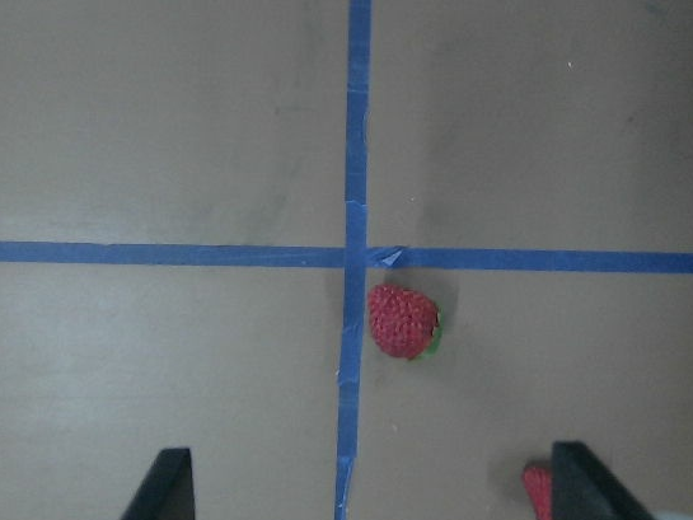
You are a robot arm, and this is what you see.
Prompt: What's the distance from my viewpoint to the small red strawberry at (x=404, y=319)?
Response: 26 cm.

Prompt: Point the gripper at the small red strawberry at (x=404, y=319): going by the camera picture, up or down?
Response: Up.

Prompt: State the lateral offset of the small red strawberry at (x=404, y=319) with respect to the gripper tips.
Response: Right 2 cm.

